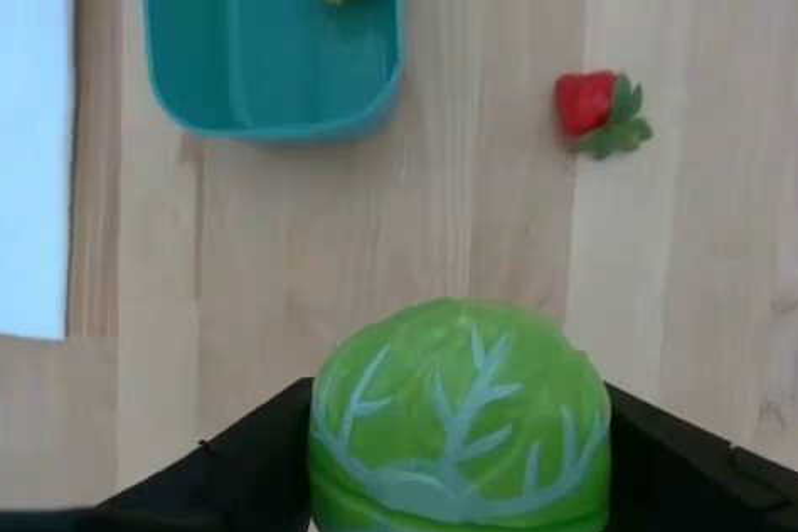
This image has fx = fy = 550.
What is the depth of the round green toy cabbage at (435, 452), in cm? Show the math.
Real size: about 4.4 cm
Opposite edges: (310, 452), (610, 452)
Size in pixels = 610 - 310 = 300 px
Depth = focal length * real size / size in pixels = 550 * 4.4 / 300 = 8.1 cm
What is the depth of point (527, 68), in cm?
26.1
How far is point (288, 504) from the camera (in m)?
0.078
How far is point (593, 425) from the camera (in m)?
0.078
